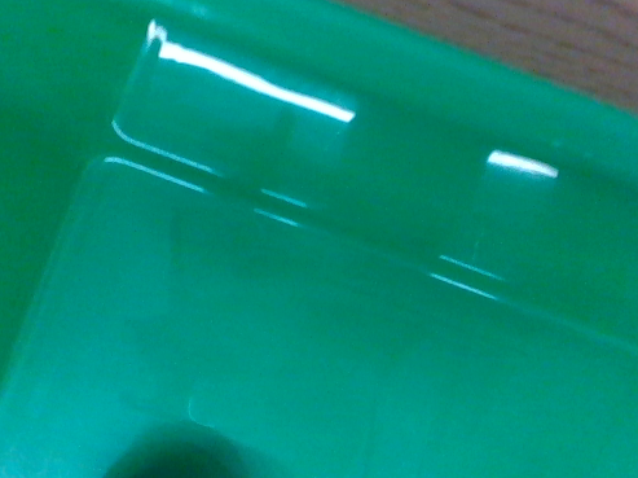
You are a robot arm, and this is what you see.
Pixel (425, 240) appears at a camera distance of 24cm.
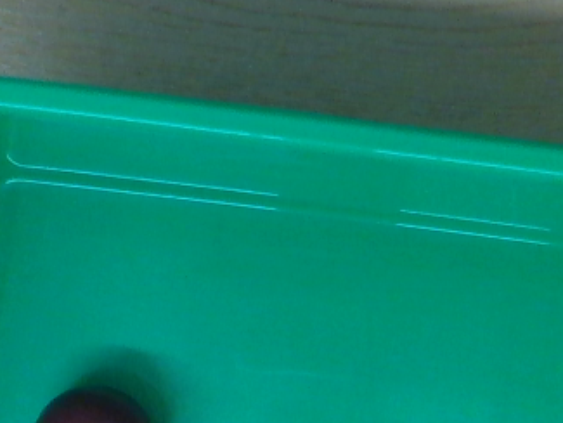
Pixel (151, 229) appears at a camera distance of 48cm.
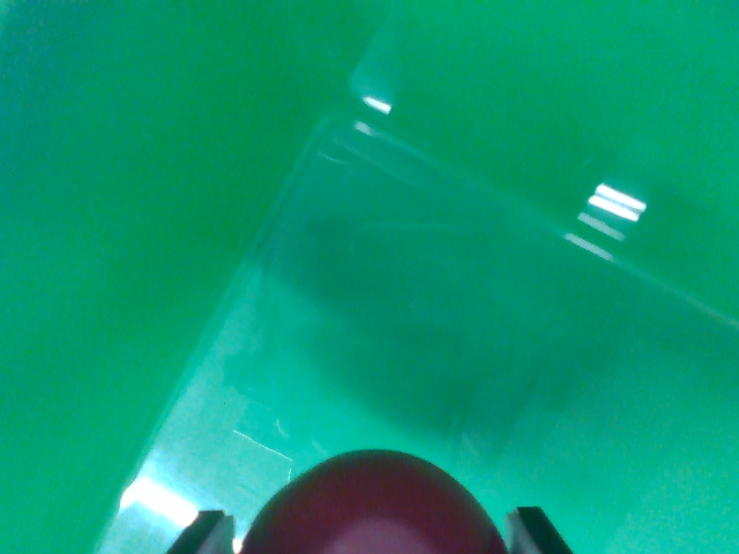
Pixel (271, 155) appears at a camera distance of 19cm.
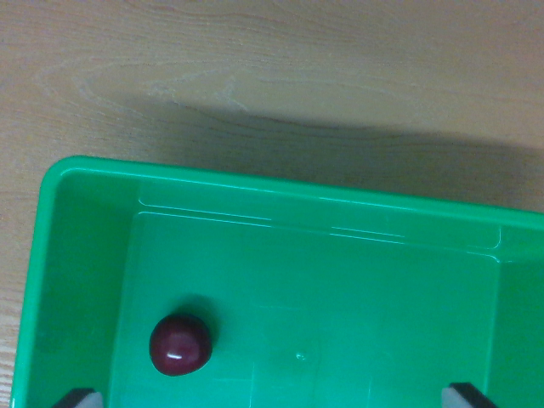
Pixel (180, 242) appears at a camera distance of 48cm.
